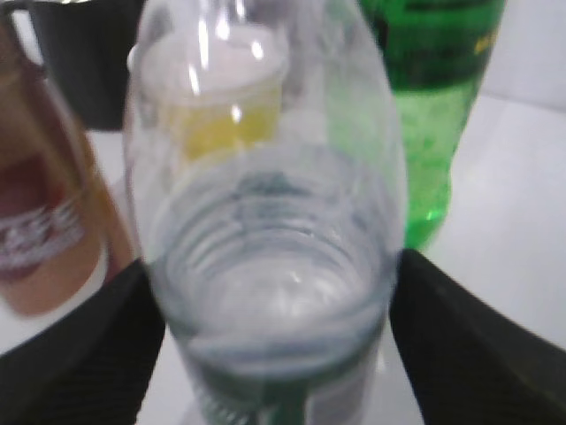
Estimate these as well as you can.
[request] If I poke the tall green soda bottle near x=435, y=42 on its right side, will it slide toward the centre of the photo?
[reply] yes
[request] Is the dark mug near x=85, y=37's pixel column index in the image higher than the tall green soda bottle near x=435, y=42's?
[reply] no
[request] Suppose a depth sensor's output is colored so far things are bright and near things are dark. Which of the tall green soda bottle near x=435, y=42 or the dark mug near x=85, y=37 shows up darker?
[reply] the tall green soda bottle
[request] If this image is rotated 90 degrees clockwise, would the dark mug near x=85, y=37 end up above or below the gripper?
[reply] above
